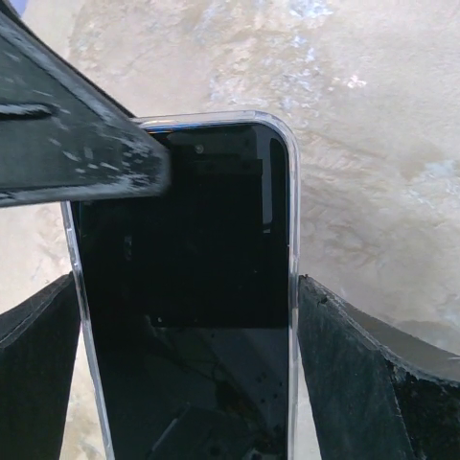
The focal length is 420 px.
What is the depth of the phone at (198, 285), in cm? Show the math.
True span ~ 7.3 cm
Opposite edges: (77, 285), (296, 285)
Apparent span = 296 - 77 = 219 px
Distance from the camera = focal length * true span / apparent span = 420 * 7.3 / 219 = 14.0 cm
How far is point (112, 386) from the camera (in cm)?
14.9
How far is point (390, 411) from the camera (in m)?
0.065
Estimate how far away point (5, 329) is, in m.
0.094
